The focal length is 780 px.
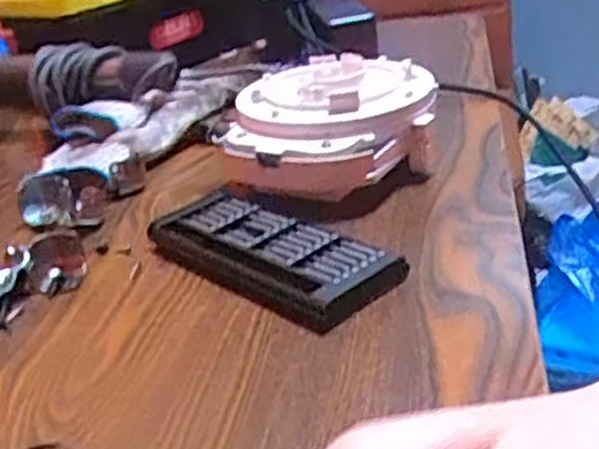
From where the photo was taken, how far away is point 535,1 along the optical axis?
1.64 metres

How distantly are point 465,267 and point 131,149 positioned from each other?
0.29m

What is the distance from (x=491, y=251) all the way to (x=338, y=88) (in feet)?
0.51

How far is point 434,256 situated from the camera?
1.428ft

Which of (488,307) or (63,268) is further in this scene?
(63,268)

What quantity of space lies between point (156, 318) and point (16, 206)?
7.08 inches

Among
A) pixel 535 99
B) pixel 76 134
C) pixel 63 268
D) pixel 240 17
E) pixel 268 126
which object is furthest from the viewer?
pixel 535 99

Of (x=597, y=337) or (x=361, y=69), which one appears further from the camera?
(x=597, y=337)

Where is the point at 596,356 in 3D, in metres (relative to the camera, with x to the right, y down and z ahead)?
(0.455, 0.202, 1.212)

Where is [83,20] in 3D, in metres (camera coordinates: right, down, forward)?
(-0.204, -0.193, 0.727)

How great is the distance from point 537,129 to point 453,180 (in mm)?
1186

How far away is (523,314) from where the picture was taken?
0.38 m

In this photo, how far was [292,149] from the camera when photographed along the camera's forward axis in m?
0.49

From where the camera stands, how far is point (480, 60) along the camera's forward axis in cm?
74.2

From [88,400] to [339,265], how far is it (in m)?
0.14

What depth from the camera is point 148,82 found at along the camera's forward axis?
627mm

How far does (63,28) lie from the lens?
771 mm

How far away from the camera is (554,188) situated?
1628mm

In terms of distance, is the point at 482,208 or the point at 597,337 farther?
the point at 597,337

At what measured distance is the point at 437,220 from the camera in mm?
474

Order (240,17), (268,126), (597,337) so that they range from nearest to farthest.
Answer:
(268,126) < (240,17) < (597,337)

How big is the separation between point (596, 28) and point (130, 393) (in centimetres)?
159.7

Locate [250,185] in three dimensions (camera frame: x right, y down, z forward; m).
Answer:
(-0.032, -0.025, 0.511)
